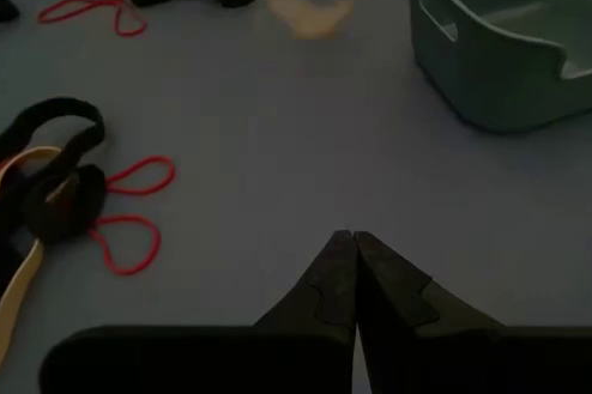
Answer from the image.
the teal basket at x=556, y=70 lateral side vs the fingertips = right
Up/down to aim the jaws at the teal basket at x=556, y=70 (camera frame) = up
the teal basket at x=556, y=70 depth (millimetres) = 192
